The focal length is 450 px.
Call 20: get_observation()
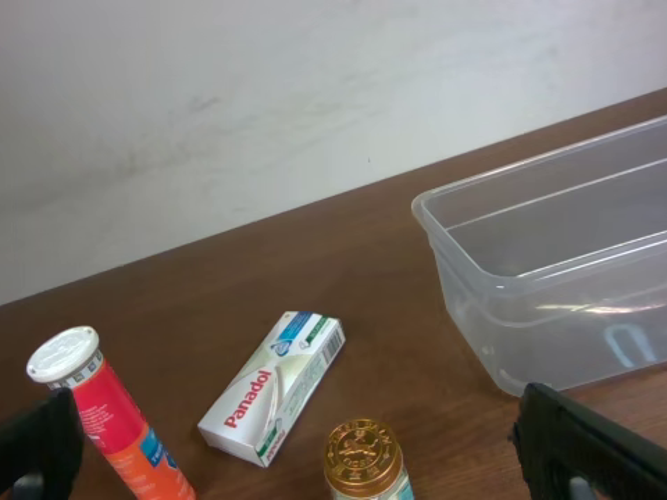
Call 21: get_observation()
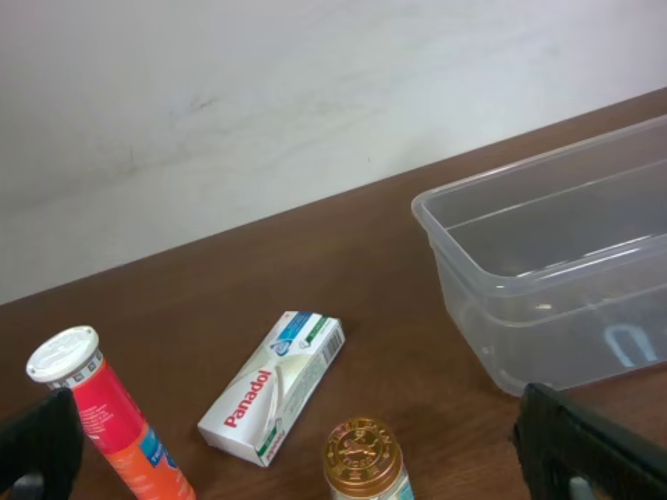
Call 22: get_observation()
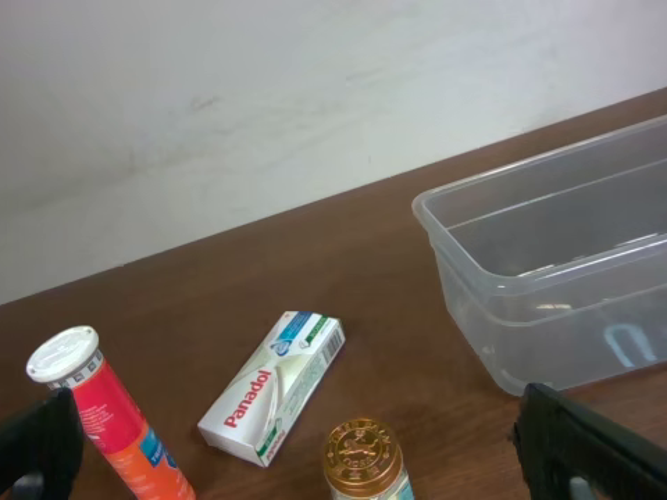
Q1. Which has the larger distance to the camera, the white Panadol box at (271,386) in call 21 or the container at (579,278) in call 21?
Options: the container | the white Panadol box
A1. the white Panadol box

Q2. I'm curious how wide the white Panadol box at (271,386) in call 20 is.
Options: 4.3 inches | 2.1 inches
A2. 2.1 inches

